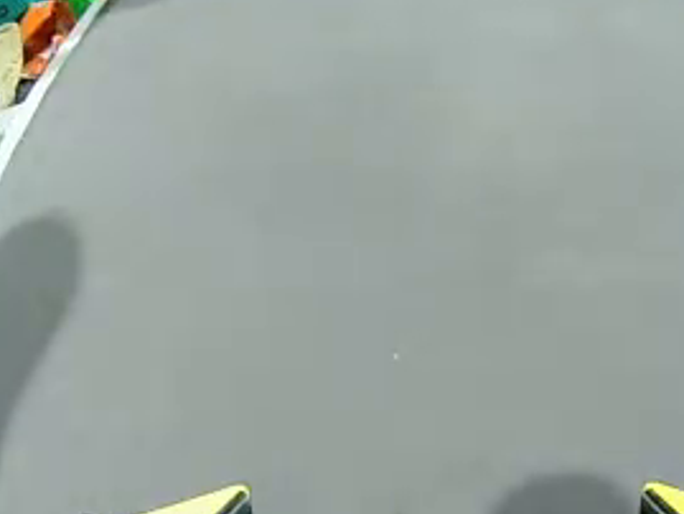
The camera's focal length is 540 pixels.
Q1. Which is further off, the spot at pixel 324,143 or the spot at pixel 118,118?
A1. The spot at pixel 118,118

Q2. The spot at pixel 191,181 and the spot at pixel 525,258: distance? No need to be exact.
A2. Roughly 9 inches

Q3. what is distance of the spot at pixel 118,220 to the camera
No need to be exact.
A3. Roughly 14 inches

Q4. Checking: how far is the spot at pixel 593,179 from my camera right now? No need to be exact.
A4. Roughly 11 inches

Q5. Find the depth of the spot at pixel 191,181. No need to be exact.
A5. Roughly 14 inches

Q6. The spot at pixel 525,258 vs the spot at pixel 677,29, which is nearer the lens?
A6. The spot at pixel 525,258

